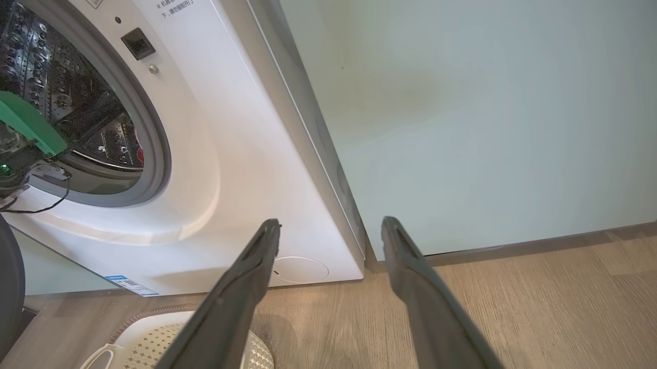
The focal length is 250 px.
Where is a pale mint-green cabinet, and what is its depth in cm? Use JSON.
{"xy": [487, 112], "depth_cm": 23.3}
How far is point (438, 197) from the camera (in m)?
0.316
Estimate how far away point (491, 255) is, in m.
0.468
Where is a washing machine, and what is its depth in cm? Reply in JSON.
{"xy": [246, 154], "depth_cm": 27.7}
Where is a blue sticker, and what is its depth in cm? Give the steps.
Pixel: (126, 284)
Edges: (111, 275), (154, 296)
Span in pixels = sqrt((154 - 111)**2 + (296 - 275)**2) = 48 px
Physical span ~ 11.7 cm
Depth = focal length * physical span / span in pixels = 250 * 11.7 / 48 = 60.9 cm
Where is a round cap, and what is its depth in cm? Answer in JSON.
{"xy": [300, 268], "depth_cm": 46.4}
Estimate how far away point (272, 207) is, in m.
0.339
